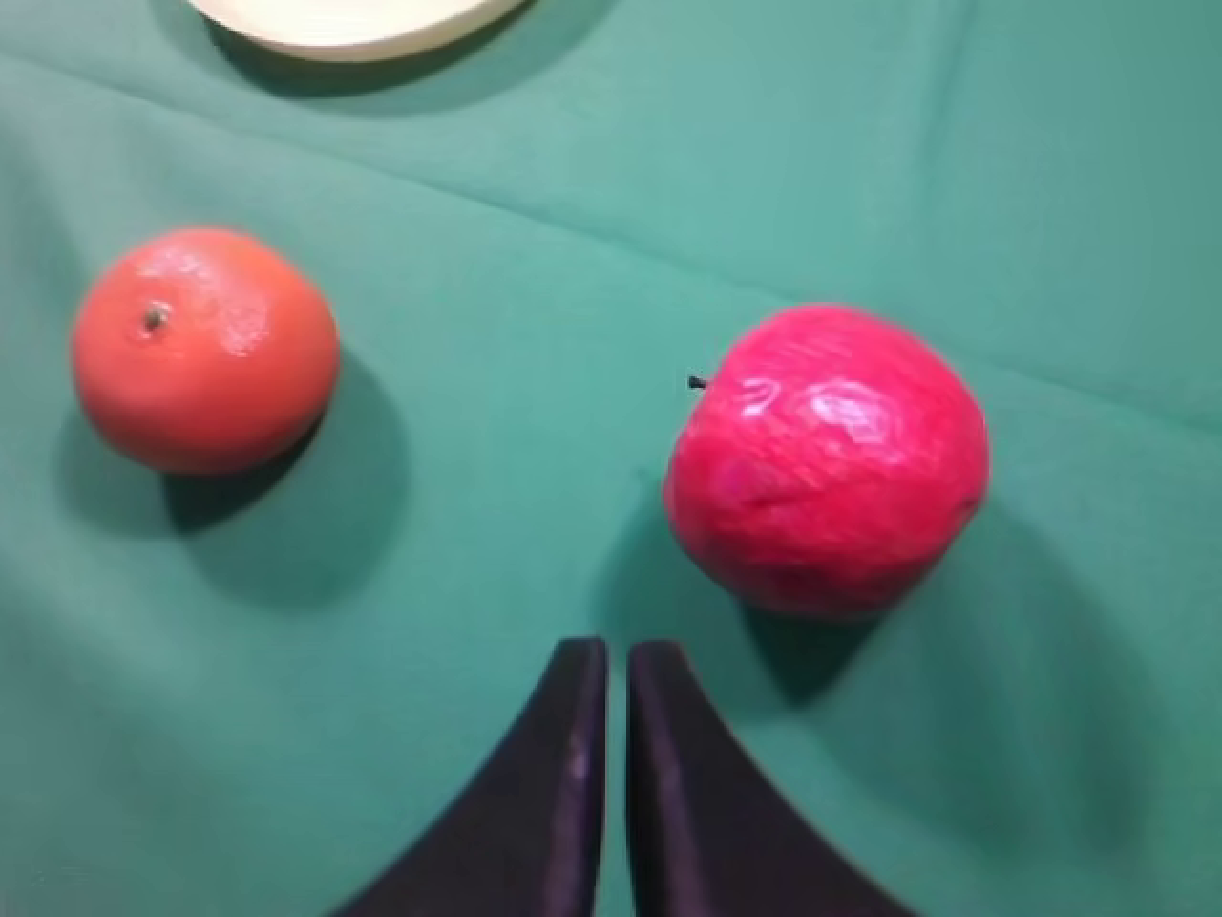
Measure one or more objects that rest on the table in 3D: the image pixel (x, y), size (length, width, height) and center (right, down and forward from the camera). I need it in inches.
red apple: [831, 459], [2.8, 2.5, 3.1], [2.1, 0.3, 9.5] in

